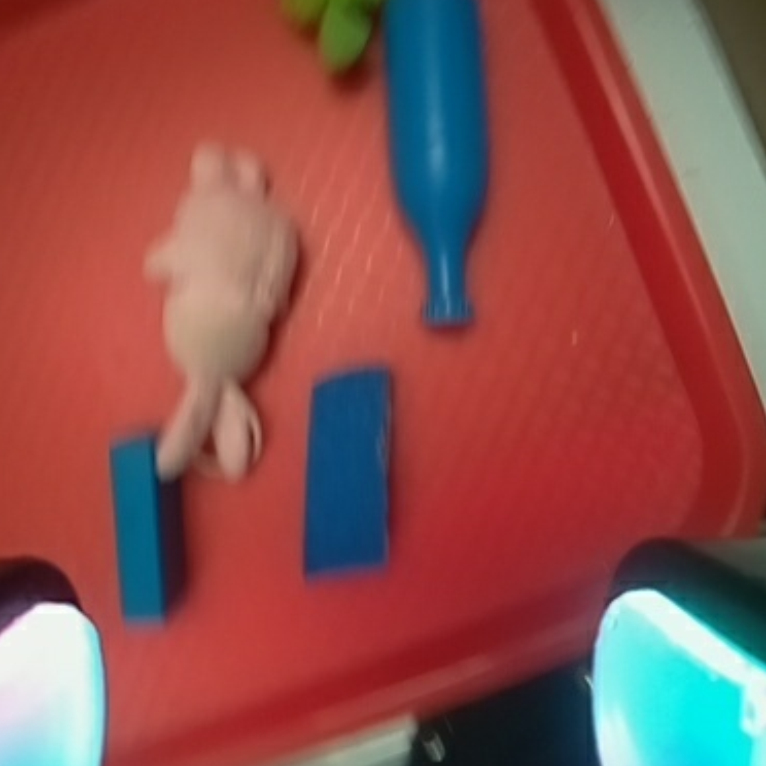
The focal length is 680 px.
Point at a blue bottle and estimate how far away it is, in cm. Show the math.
Pixel: (431, 15)
Opposite edges: (392, 156), (487, 150)
Size in the image = sqrt((487 - 392)^2 + (156 - 150)^2) = 95 px
Actual size: about 3.1 cm
Distance from the camera = focal length * actual size / size in the image = 680 * 3.1 / 95 = 22.2 cm
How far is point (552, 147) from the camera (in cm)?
23.8
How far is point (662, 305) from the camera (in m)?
0.233
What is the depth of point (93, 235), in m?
0.252
